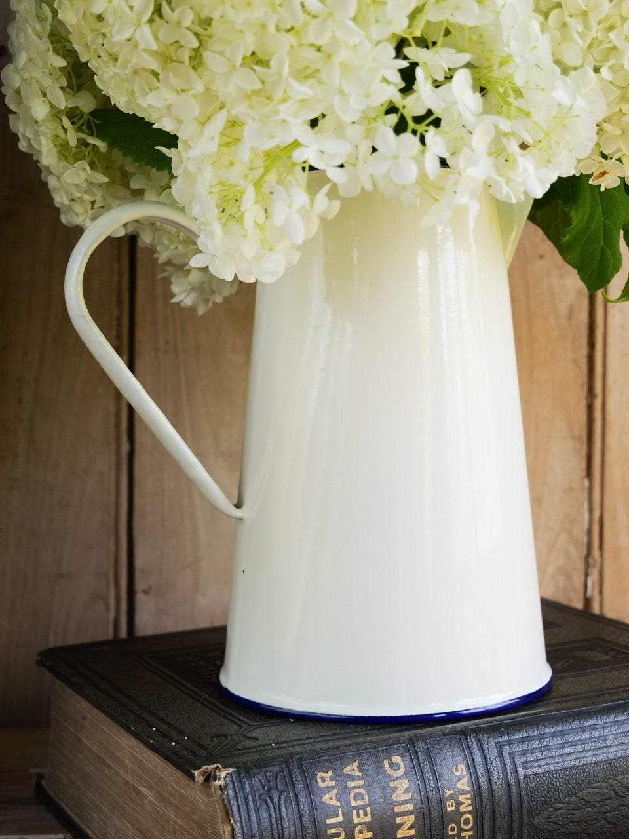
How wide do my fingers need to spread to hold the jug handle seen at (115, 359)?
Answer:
2.5in
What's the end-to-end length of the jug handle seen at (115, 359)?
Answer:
5.3in
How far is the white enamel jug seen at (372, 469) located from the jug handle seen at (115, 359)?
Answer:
4.6in
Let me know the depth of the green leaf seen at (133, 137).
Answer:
23.2in
